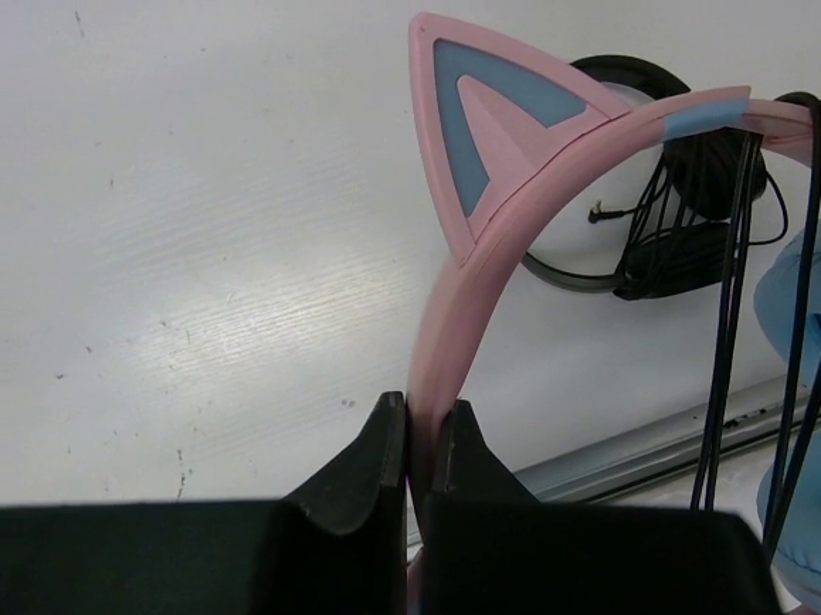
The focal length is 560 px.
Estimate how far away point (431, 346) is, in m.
0.122
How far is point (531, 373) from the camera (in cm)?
38.8
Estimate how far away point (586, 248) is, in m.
0.385
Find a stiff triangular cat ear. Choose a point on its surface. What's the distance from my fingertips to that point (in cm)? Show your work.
Where the fingertips would meet: pixel (431, 407), depth ≈ 14.9 cm
Stiff triangular cat ear: pixel (499, 105), depth ≈ 11.8 cm
Ahead = object depth - fingertip depth = 11.8 - 14.9 = -3.1 cm
Right of the fingertips ≈ 1.6 cm
Down from the fingertips ≈ -6.8 cm
Distance = √(ahead² + right² + down²) = √((-3.1)² + 1.6² + (-6.8)²) = 7.6 cm
